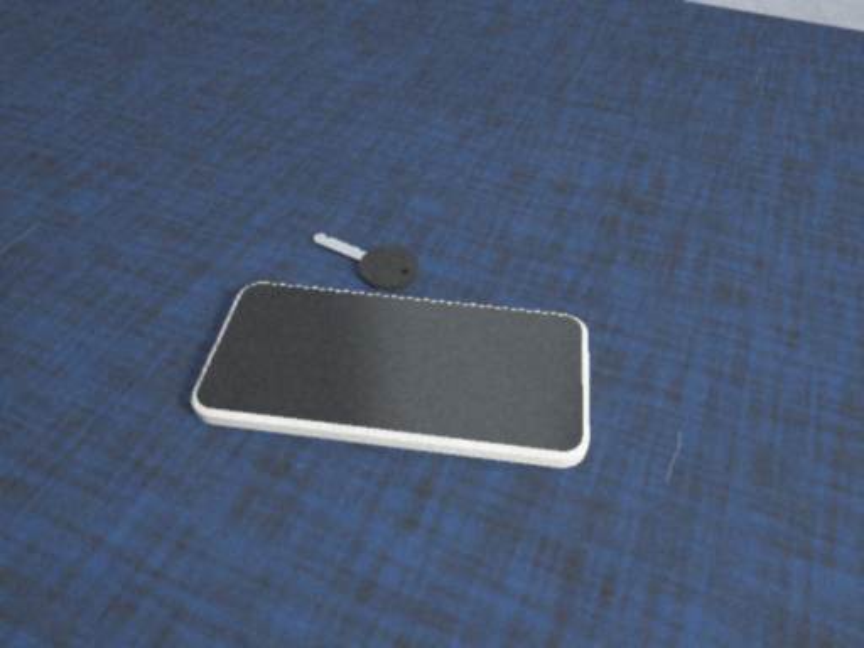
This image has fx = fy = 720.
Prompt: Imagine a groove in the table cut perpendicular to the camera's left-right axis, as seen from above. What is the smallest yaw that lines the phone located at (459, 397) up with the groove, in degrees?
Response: approximately 83°

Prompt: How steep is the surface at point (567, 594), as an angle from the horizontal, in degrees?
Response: approximately 0°

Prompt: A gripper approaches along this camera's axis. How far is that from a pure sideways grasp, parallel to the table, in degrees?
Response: approximately 47°

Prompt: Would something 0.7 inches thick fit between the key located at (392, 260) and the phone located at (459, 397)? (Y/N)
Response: N

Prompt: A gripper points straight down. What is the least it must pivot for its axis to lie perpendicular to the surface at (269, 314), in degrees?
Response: approximately 0°

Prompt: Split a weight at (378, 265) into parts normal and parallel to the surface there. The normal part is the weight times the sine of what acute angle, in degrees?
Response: approximately 90°

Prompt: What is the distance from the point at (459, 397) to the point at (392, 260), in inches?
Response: approximately 3.3 inches

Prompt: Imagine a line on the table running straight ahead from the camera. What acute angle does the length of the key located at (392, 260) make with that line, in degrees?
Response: approximately 76°

